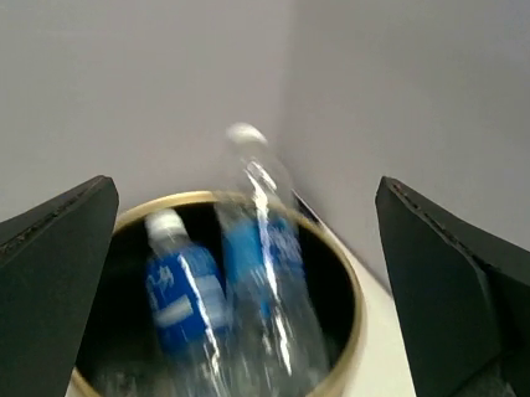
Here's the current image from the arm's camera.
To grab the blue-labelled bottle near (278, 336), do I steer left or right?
right
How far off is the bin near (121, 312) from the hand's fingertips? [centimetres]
about 32.7 centimetres
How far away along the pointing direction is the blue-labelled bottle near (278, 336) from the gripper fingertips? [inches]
about 0.7 inches
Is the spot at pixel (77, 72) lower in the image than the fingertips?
no
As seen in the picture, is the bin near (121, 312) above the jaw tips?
no
